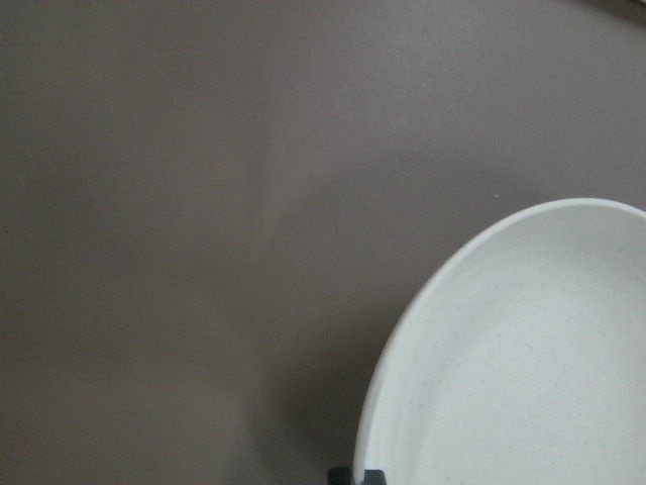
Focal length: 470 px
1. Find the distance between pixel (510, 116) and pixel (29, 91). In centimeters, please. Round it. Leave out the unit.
23
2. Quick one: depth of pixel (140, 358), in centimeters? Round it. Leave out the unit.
20
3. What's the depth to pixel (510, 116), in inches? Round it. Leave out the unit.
10
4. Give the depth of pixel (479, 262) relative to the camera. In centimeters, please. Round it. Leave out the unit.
18
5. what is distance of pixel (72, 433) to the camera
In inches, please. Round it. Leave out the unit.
8
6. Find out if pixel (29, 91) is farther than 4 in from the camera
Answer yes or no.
yes
